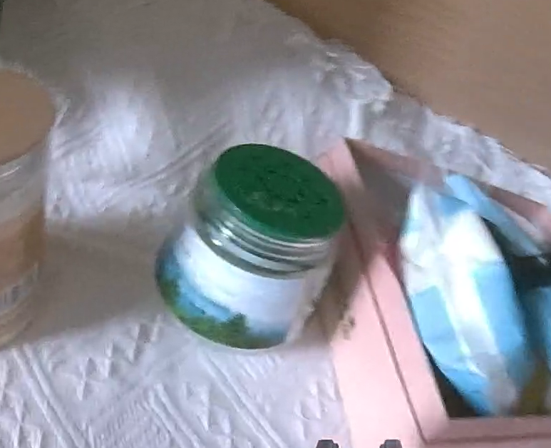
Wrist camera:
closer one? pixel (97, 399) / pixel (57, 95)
Pixel (97, 399)
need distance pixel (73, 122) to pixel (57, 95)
Around 1.9 cm
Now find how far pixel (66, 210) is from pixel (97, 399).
Around 11.6 cm
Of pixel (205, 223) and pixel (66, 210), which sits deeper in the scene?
Pixel (66, 210)
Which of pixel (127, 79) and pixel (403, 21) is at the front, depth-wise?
Pixel (127, 79)
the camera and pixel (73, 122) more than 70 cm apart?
Nope
